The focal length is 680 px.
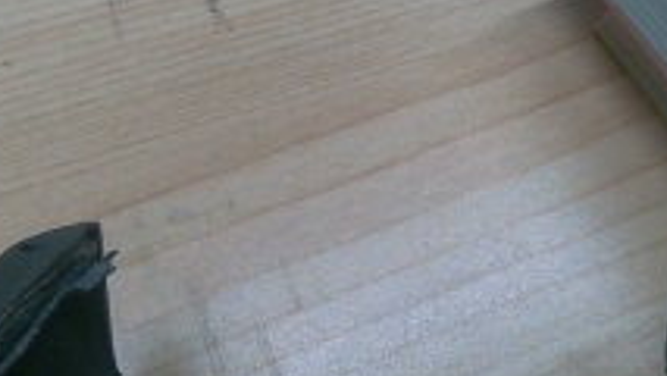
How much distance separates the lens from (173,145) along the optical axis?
0.429 ft

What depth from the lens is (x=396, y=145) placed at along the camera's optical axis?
131 mm

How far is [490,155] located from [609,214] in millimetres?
24

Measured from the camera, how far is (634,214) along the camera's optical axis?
124 mm

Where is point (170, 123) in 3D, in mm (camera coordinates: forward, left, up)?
(133, 32, 12)

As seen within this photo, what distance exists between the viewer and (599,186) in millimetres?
127

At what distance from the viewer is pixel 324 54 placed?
141 mm

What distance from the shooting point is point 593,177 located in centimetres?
12.8

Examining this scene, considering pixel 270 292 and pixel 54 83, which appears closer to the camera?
pixel 270 292

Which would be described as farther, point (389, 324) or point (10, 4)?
point (10, 4)

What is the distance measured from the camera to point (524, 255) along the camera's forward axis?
0.120 metres

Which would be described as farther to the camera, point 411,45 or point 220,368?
point 411,45

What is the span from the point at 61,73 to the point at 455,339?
9.4 centimetres

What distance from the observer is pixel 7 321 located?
0.219 feet

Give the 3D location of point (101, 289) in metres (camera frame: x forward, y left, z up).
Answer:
(0.085, 0.030, -0.013)

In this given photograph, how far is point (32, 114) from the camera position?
5.29 inches

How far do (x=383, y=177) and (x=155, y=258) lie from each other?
4.4 cm

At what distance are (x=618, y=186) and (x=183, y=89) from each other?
3.38 inches

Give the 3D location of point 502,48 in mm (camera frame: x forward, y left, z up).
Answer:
(142, -35, 29)

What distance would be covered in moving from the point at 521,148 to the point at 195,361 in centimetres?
7.2
